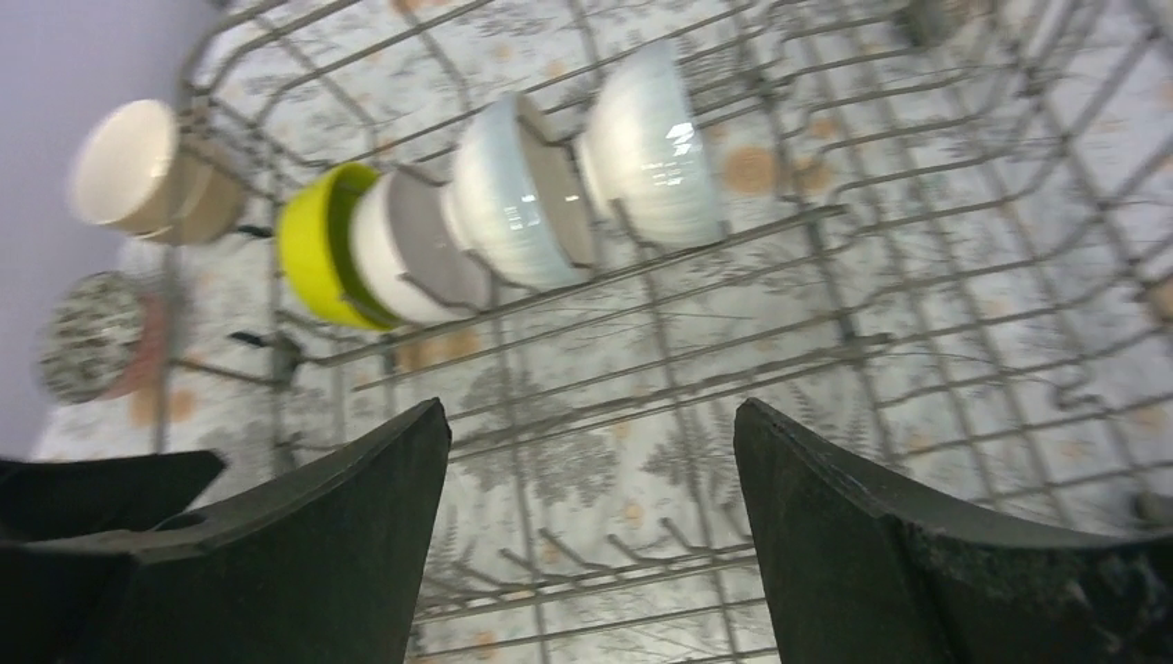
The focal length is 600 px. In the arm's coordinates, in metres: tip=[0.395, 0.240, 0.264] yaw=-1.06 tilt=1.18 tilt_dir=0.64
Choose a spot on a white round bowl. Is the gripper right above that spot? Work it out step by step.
White round bowl: at (425, 280)
Where the gripper would land: (710, 474)
Offset right in the image ≈ -0.157 m
Offset up in the image ≈ 0.115 m
Image right, in the arm's axes = (cos(yaw), sin(yaw)) = (cos(-1.06), sin(-1.06)) = (0.489, -0.872)
Image up, in the arm's axes = (-sin(yaw), cos(yaw)) = (0.872, 0.489)
Move = offset right · image right + offset up · image up = -0.157 · (0.489, -0.872) + 0.115 · (0.872, 0.489) = (0.024, 0.193) m
New position = tip + move = (0.395, 0.240) + (0.024, 0.193) = (0.419, 0.433) m
Distance to move = √(0.024² + 0.193²) = 0.194 m
Lined up (within 0.02 m)? 0.194 ≥ 0.02, so no
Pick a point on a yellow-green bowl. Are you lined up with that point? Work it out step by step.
Yellow-green bowl: at (320, 269)
Where the gripper would land: (710, 474)
Offset right in the image ≈ -0.202 m
Offset up in the image ≈ 0.113 m
Image right, in the arm's axes = (cos(yaw), sin(yaw)) = (cos(-1.06), sin(-1.06)) = (0.489, -0.872)
Image up, in the arm's axes = (-sin(yaw), cos(yaw)) = (0.872, 0.489)
Move = offset right · image right + offset up · image up = -0.202 · (0.489, -0.872) + 0.113 · (0.872, 0.489) = (0.000, 0.231) m
New position = tip + move = (0.395, 0.240) + (0.000, 0.231) = (0.395, 0.471) m
Distance to move = √(0.000² + 0.231²) = 0.231 m
Lined up (within 0.02 m)? 0.231 ≥ 0.02, so no
